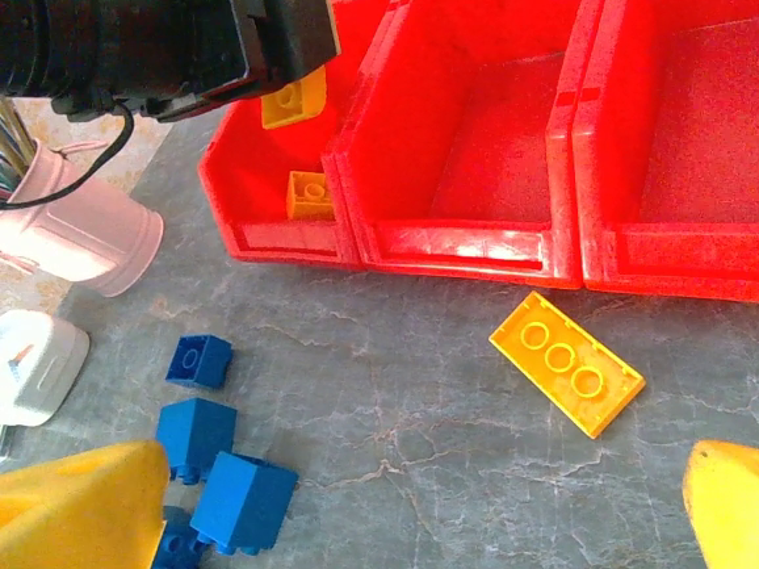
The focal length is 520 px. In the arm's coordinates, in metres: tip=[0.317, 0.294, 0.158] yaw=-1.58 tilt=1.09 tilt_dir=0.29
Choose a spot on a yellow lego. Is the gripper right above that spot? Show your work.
Yellow lego: pixel (582, 376)
Going straight down, the gripper lands at: (608, 532)
Offset right in the picture ≈ 0.002 m
Offset up in the picture ≈ 0.059 m
Picture right, in the arm's axes = (cos(yaw), sin(yaw)) = (cos(-1.58), sin(-1.58)) = (-0.009, -1.000)
Picture up, in the arm's axes = (-sin(yaw), cos(yaw)) = (1.000, -0.009)
Move = offset right × picture right + offset up × picture up = 0.002 × (-0.009, -1.000) + 0.059 × (1.000, -0.009) = (0.059, -0.003) m
Target = tip + move = (0.317, 0.294) + (0.059, -0.003) = (0.376, 0.291) m
Length of the move = √(0.059² + (-0.003)²) = 0.059 m
Lined up (within 0.02 m)? 0.059 ≥ 0.02, so no
